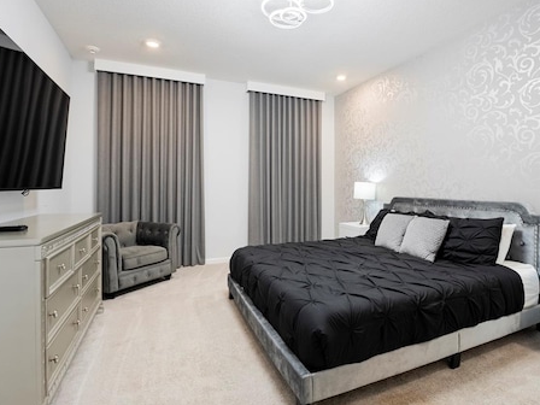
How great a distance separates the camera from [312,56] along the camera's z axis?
3927 mm

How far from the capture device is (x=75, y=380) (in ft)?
7.32

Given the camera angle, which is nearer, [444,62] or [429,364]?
[429,364]

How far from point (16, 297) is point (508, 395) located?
261cm

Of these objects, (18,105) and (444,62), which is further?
(444,62)

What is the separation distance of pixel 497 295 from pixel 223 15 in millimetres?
3302

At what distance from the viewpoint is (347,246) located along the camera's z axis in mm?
3373

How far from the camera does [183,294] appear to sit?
374cm

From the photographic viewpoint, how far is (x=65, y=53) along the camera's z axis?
4080 mm

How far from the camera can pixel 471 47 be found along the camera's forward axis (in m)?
3.07

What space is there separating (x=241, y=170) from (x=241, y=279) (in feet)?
8.49

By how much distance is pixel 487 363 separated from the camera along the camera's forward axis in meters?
2.12

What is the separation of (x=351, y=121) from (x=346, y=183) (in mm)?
1061

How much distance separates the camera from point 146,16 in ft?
10.4

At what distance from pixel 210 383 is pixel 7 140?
1.88 meters

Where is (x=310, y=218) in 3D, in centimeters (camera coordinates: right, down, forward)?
(73, 27, 562)

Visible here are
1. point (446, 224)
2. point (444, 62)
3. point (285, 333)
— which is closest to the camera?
point (285, 333)

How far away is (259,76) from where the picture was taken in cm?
481

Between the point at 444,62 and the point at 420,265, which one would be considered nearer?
the point at 420,265

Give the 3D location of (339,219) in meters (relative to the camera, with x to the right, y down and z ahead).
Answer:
(1.27, 0.30, 5.76)

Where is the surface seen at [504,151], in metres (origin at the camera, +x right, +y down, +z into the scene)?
(2.24, -0.49, 2.83)

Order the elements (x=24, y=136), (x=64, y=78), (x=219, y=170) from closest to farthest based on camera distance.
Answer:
(x=24, y=136) → (x=64, y=78) → (x=219, y=170)

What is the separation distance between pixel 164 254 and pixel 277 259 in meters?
1.87
